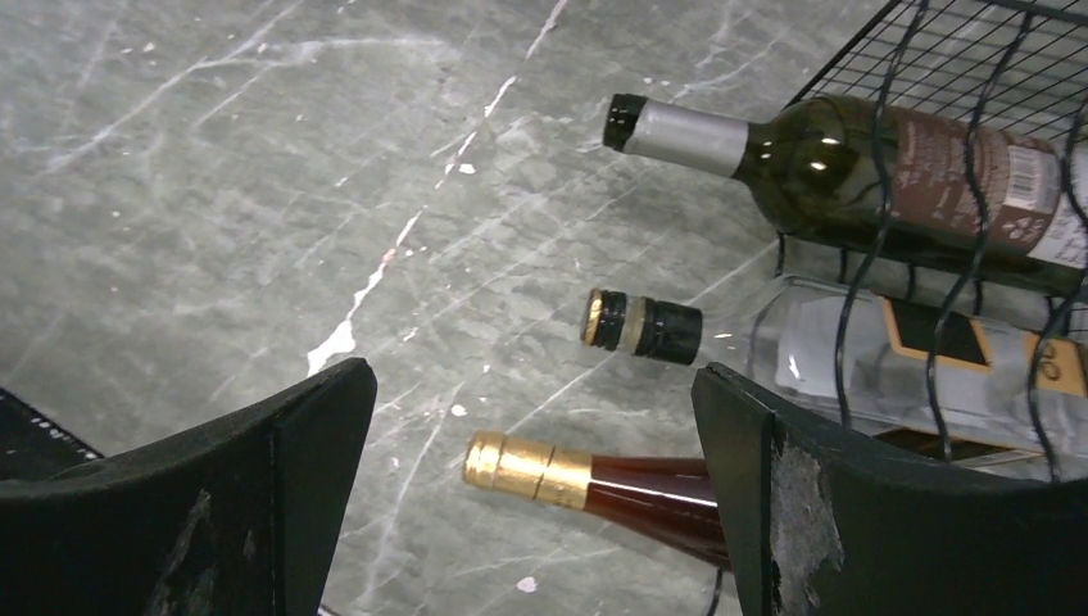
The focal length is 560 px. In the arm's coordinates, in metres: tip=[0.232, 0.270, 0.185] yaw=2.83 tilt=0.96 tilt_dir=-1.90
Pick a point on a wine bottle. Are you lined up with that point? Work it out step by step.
Wine bottle: at (798, 157)
Where the gripper would land if lowered straight down: (539, 363)
Gap right in the picture: about 0.126 m
Gap up in the picture: about 0.099 m
Picture right, in the arm's axes = (cos(yaw), sin(yaw)) = (cos(2.83), sin(2.83)) = (-0.952, 0.307)
Picture up, in the arm's axes = (-sin(yaw), cos(yaw)) = (-0.307, -0.952)
Move = gap right * picture right + gap up * picture up = 0.126 * (-0.952, 0.307) + 0.099 * (-0.307, -0.952) = (-0.150, -0.056) m
Goal = tip + move = (0.232, 0.270) + (-0.150, -0.056) = (0.082, 0.214) m
Length of the move = sqrt((-0.150)^2 + (-0.056)^2) = 0.160 m
Lined up (within 0.02 m)? 0.160 >= 0.02, so no
